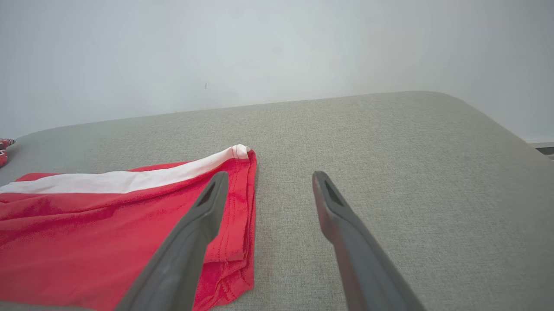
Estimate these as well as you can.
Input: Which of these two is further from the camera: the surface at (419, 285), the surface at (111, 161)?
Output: Looks like the surface at (111, 161).
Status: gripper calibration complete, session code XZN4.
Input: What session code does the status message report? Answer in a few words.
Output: Session code XZN4
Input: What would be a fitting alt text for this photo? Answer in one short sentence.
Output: A gripper with two dark fingers reaches over a gray surface with a folded red and white cloth.
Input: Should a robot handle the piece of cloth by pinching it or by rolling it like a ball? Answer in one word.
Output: Pinching
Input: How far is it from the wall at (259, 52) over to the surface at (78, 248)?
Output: I'd say 499 mm.
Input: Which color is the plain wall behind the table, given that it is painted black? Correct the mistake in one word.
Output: White
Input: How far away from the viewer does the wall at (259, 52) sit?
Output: Depth: 524 mm.
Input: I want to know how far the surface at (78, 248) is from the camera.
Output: About 189 mm from the camera.
